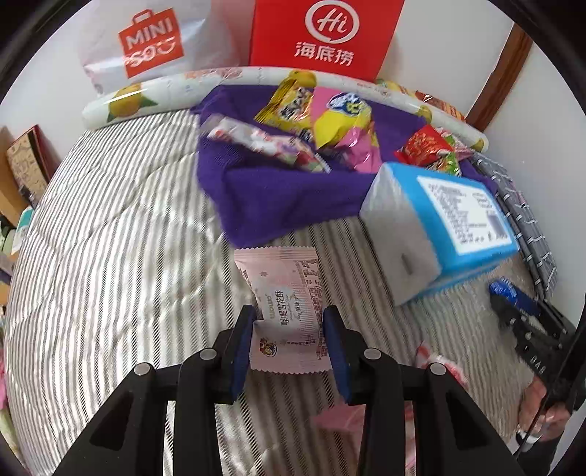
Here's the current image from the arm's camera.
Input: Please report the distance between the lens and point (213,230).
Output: Roughly 15.6 centimetres
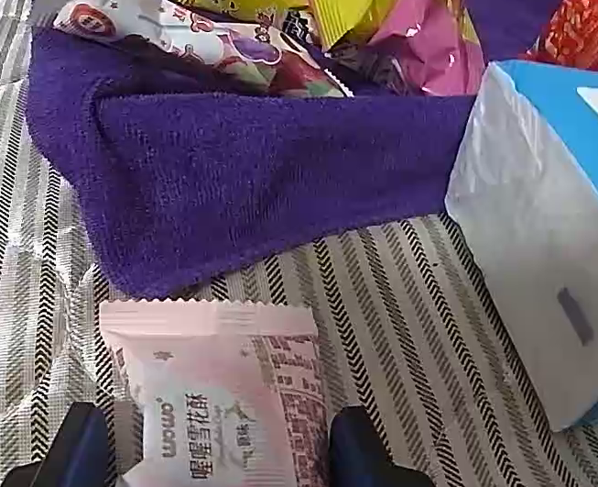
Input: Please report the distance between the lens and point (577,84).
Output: Roughly 14.4 centimetres
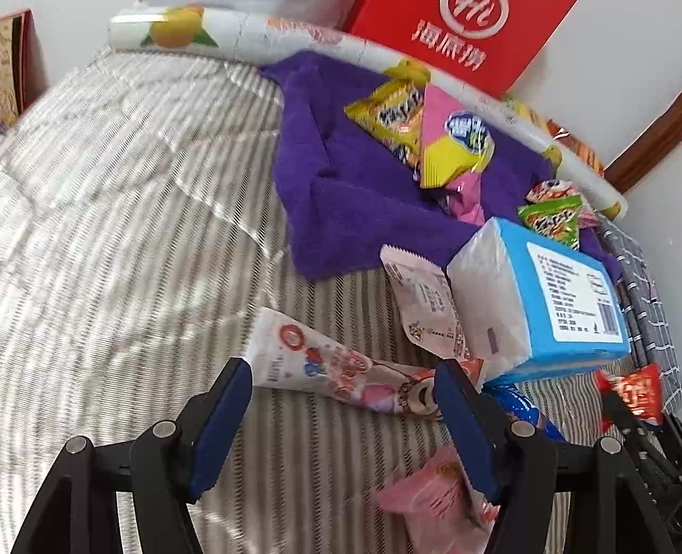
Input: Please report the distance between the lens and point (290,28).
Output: Roughly 24.8 centimetres
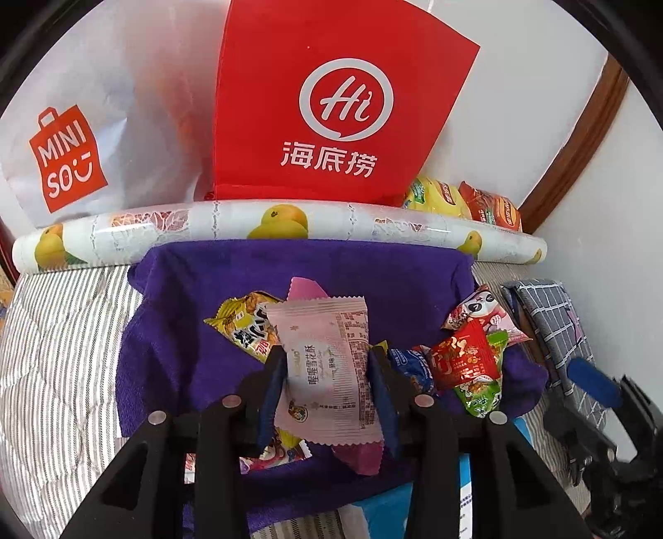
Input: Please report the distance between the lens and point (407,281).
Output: Roughly 27.0 centimetres
